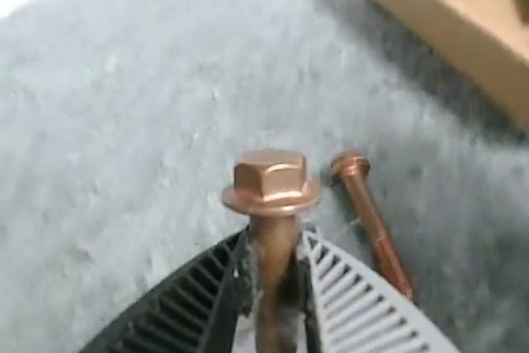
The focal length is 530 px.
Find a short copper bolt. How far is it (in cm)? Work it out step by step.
Pixel: (351, 168)
Edges: (342, 152), (413, 299)
Size in the image = √((413 - 342)² + (299 - 152)²) = 163 px
Physical size ≈ 8.3 cm
Distance = focal length · physical size / size in the image = 530 · 8.3 / 163 = 27.0 cm
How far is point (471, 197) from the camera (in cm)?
26.1
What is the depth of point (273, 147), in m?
0.30
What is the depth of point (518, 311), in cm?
22.5
